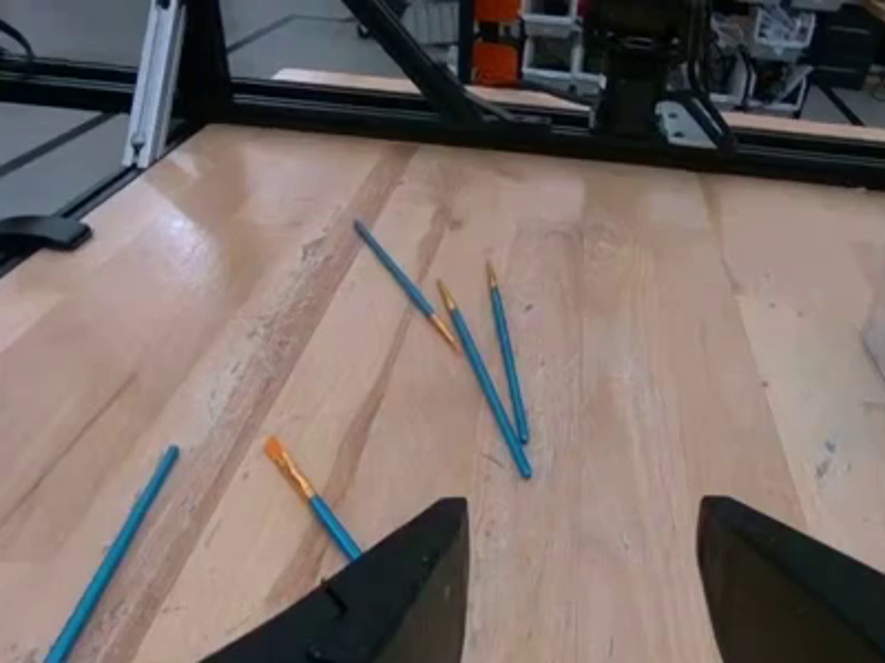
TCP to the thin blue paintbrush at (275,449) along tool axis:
18.1 centimetres
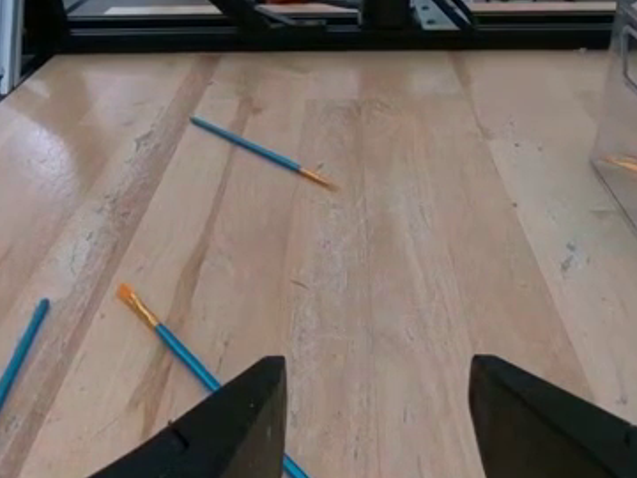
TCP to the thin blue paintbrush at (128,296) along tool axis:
18.3 centimetres
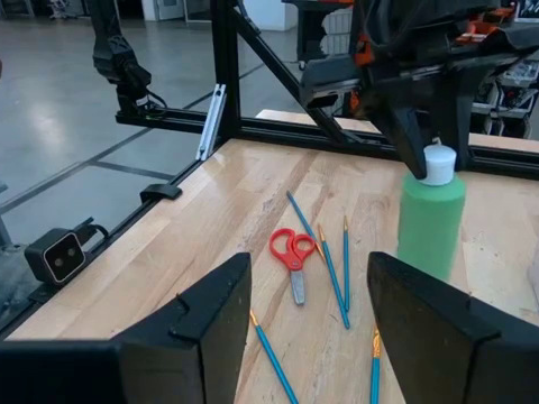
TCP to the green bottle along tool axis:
16.8 centimetres
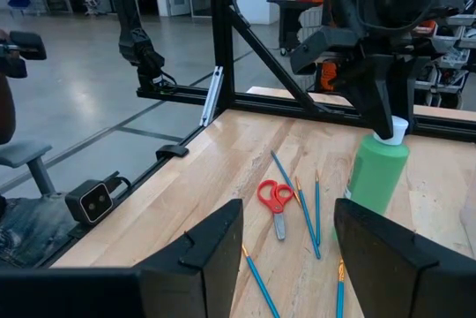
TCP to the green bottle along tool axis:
16.8 centimetres
